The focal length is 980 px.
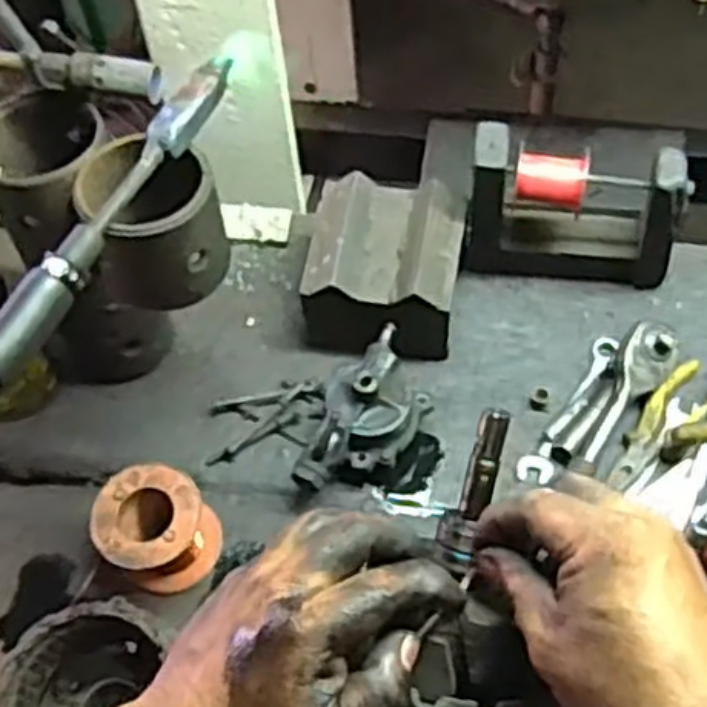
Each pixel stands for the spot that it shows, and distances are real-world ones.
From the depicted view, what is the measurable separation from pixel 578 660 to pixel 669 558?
5.6cm

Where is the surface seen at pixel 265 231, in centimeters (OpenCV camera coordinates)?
(-8.0, -11.0, 91.1)

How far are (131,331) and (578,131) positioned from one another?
2.240ft

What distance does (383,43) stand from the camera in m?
2.54

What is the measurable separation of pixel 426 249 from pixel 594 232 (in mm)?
160

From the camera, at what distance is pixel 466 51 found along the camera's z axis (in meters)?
2.43

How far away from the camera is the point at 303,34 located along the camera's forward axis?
50.29 inches

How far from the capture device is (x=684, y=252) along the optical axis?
2.869 ft

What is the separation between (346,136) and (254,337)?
2.011 feet

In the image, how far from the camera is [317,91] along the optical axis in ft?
4.45

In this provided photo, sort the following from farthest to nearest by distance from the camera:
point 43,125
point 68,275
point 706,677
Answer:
point 43,125 → point 68,275 → point 706,677

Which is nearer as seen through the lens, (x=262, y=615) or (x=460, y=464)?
(x=262, y=615)

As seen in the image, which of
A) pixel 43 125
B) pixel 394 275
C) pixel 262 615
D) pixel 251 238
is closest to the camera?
pixel 262 615

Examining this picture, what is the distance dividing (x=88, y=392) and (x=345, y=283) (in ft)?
0.83

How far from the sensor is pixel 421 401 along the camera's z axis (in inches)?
30.62

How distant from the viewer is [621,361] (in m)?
0.77

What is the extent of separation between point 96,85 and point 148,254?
127 mm

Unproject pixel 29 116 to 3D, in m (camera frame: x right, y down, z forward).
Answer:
(-0.227, -0.165, 0.713)

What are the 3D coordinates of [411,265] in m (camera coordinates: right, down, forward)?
(0.046, -0.069, 0.784)

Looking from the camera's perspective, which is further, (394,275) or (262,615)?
(394,275)

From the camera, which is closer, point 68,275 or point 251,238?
point 68,275

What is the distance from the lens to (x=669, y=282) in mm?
863

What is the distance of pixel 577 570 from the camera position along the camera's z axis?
395mm
